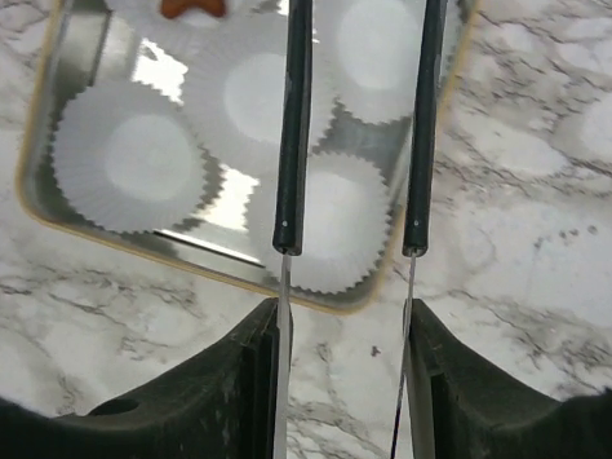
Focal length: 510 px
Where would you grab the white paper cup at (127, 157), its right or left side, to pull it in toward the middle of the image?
Right
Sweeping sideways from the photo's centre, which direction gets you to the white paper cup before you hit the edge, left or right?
Left
